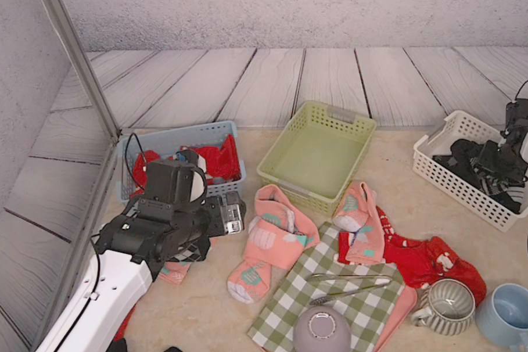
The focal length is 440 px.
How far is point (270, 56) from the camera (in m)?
1.10
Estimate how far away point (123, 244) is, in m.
0.53
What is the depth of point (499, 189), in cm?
102.9
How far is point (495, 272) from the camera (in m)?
0.95
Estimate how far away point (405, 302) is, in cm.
90.3
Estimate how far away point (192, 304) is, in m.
0.91
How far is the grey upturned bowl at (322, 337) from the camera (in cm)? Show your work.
Edge pixels: (292, 337), (352, 337)
True span: about 11.5 cm
Apparent span = 352 - 292 = 60 px
Depth = focal length * true span / apparent span = 440 * 11.5 / 60 = 84.3 cm
